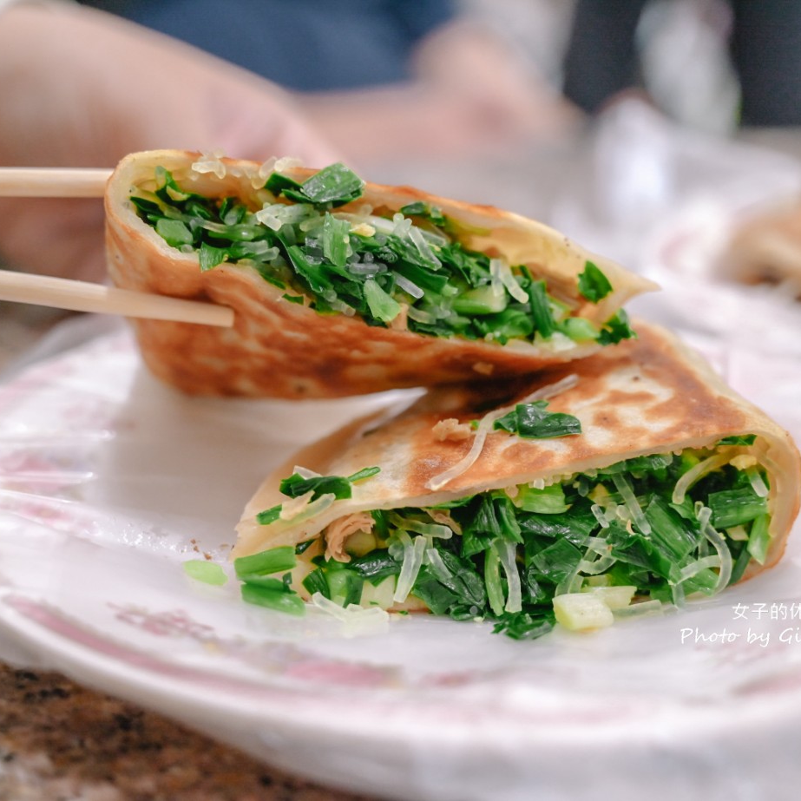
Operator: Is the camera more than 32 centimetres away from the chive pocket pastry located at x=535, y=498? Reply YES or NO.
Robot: NO
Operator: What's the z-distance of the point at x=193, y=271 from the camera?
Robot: 22.4 centimetres
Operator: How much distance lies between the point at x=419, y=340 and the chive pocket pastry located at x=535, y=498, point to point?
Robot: 3.9 centimetres
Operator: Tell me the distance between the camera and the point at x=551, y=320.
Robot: 24.7 centimetres
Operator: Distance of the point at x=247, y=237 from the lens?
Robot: 22.9 centimetres
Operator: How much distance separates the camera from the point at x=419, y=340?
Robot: 23.6 centimetres
